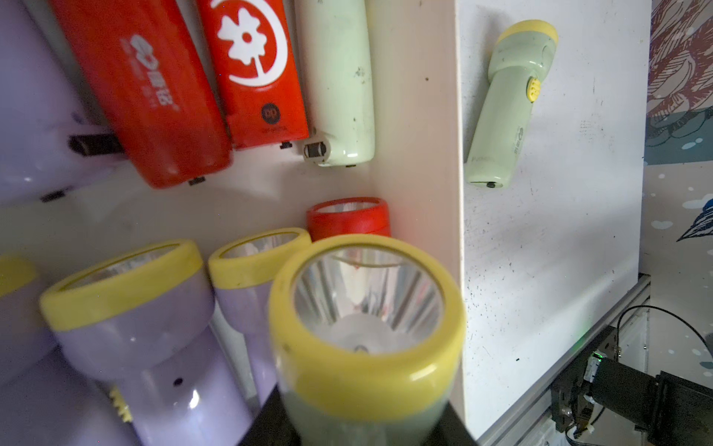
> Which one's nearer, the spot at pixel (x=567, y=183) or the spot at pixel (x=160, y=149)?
The spot at pixel (x=160, y=149) is in front.
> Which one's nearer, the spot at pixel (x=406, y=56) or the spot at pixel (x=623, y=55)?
The spot at pixel (x=406, y=56) is in front.
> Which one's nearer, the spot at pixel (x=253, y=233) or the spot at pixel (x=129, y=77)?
The spot at pixel (x=129, y=77) is in front.
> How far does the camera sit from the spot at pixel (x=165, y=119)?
Roughly 0.086 m.
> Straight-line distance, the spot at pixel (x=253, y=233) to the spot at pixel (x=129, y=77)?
About 0.077 m, straight-line.
